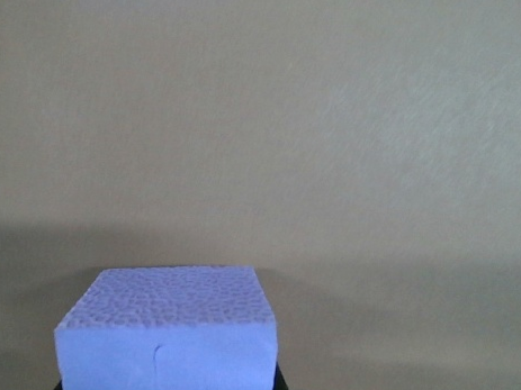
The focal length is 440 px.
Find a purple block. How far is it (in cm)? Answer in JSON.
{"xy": [167, 350], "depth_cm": 11.7}
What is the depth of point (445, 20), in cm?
17.5
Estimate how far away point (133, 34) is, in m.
0.181
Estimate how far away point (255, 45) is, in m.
0.179
